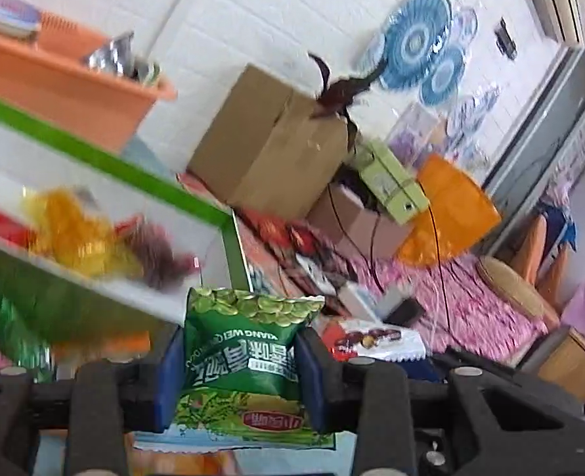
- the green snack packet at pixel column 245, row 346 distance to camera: 13.4 cm.
